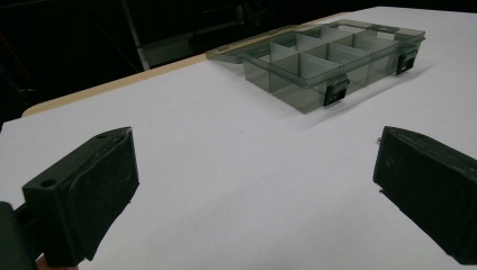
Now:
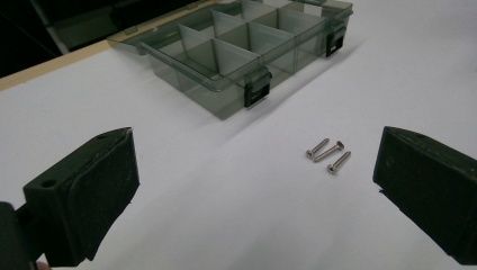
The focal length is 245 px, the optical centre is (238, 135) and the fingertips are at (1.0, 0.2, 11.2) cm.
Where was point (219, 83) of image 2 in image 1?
[309, 82]
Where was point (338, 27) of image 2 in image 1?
[410, 49]
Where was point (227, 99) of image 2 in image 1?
[310, 98]
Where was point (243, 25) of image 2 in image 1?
[324, 45]
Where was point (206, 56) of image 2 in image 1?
[292, 66]
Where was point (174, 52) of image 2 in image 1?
[268, 61]
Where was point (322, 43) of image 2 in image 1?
[393, 62]
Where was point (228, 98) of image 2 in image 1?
[311, 97]
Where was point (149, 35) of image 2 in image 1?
[241, 50]
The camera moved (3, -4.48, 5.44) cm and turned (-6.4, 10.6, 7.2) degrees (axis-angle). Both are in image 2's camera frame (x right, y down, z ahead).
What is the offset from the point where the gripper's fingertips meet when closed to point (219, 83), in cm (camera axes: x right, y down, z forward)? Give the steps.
In image 1: (309, 82)
Lens distortion: small
With the camera's turn undone = (309, 82) rotated by (6.4, -10.6, -7.2) degrees = (255, 49)
Shift in x = 255 - 219 = 36 px
Pixels from centre = 255 - 238 = 17 px
Depth = (focal length * move right - pixels from centre * move ahead) / shift = (245 * 3 - 17 * 5.44) / 36 = (735 - 92.48) / 36 = 642.52 / 36 = 17.8 cm
Right of the camera = (x - centre x) * depth / focal length = (219 - 238) * 17.8 / 245 = -1.4 cm
Down from the camera = (y - centre y) * depth / focal length = (83 - 135) * 17.8 / 245 = -3.8 cm
Offset = (right, down, depth) - fingertips = (-1.4, -3.8, 17.8) - (1.0, 0.2, 11.2) = (-2.4, -4.0, 6.6) cm
Between the fingers? no
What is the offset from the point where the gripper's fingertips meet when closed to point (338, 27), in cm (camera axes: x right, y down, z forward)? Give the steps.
In image 1: (410, 49)
Lens distortion: small
With the camera's turn undone = (410, 49) rotated by (6.4, -10.6, -7.2) degrees = (343, 10)
Shift in y = 10 - 27 = -17 px
Pixels from centre = 10 - 135 = -125 px
Depth = (focal length * move down - pixels from centre * move ahead) / shift = (245 * (-4.48) - (-125) * 5.44) / (-17) = (-1097.6 - (-680)) / (-17) = -417.6 / (-17) = 24.6 cm
Right of the camera = (x - centre x) * depth / focal length = (338 - 238) * 24.6 / 245 = 10.0 cm
Down from the camera = (y - centre y) * depth / focal length = (27 - 135) * 24.6 / 245 = -10.8 cm
Offset = (right, down, depth) - fingertips = (10.0, -10.8, 24.6) - (1.0, 0.2, 11.2) = (9.0, -11.0, 13.4) cm
Between the fingers? no
